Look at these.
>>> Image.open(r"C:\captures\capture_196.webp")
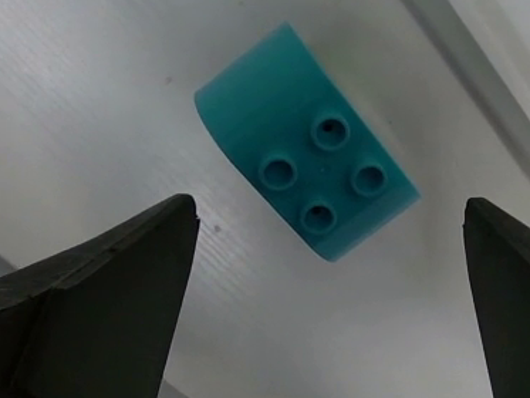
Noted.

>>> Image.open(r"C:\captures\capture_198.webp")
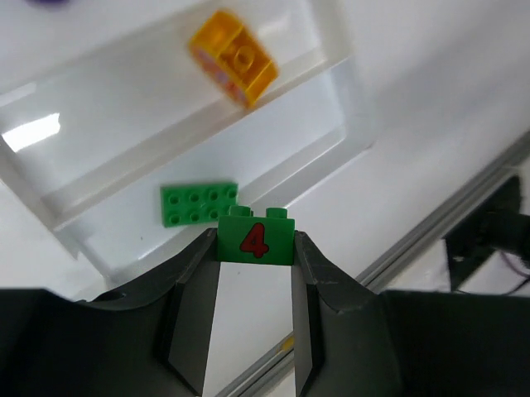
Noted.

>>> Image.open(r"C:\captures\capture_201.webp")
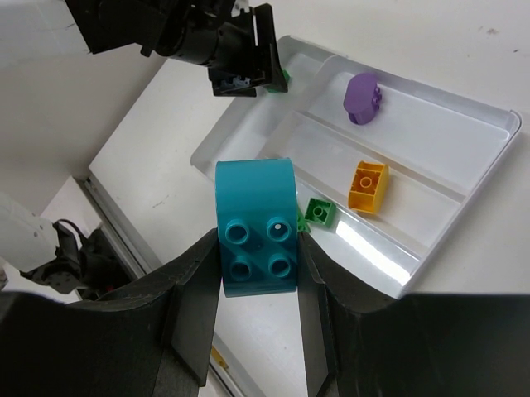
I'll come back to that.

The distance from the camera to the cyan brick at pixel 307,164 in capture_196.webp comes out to 13.7 cm.
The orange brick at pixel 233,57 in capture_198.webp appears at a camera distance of 22.3 cm.
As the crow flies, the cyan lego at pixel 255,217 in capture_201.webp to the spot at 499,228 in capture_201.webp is 33.3 cm.
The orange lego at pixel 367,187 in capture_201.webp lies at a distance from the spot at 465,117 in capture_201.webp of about 15.4 cm.
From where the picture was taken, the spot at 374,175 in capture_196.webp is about 13.8 cm away.
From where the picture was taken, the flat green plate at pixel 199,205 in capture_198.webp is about 26.8 cm away.
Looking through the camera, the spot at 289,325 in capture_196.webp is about 22.9 cm away.
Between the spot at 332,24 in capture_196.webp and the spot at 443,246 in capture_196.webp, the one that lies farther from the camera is the spot at 443,246 in capture_196.webp.
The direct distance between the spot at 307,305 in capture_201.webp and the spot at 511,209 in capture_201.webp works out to 35.2 cm.
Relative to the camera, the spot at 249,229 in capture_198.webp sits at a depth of 12.9 cm.
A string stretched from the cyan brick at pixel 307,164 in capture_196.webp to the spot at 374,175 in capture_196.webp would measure 1.7 cm.
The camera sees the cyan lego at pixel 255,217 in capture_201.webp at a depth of 12.9 cm.
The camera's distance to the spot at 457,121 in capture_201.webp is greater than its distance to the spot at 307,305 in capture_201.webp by 30.3 cm.
